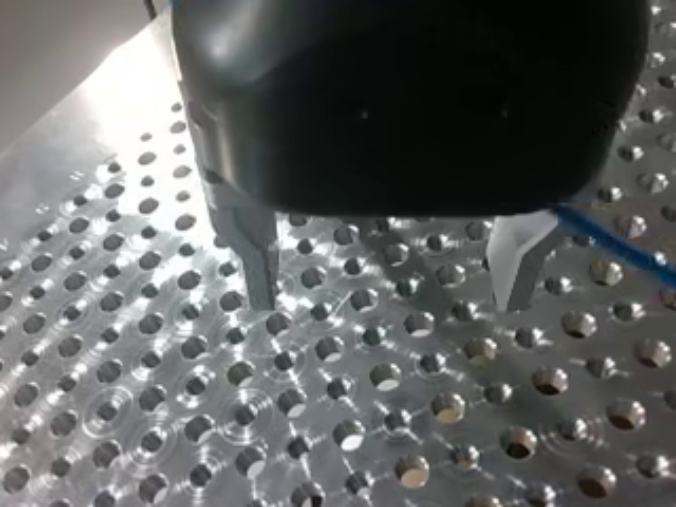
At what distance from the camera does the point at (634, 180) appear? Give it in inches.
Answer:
About 8.3 in.
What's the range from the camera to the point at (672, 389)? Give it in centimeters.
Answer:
Close to 16.6 cm.
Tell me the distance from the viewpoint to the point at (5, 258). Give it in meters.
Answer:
The depth is 0.249 m.
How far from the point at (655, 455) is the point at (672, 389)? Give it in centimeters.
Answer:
approx 1.9 cm
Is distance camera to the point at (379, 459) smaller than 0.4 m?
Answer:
Yes.
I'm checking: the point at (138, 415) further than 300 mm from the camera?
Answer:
No.
